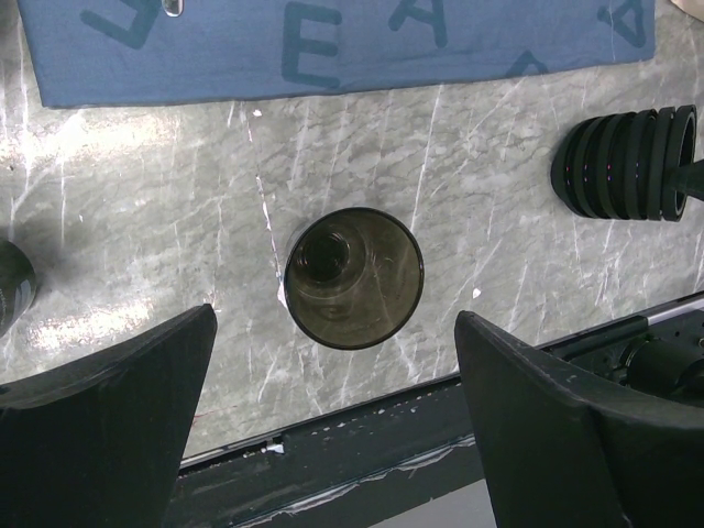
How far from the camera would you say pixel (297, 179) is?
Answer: Approximately 332 mm.
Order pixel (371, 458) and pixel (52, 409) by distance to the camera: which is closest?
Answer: Pixel (52, 409).
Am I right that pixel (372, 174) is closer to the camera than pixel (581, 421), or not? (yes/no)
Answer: No.
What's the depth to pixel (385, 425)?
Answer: Approximately 397 mm.
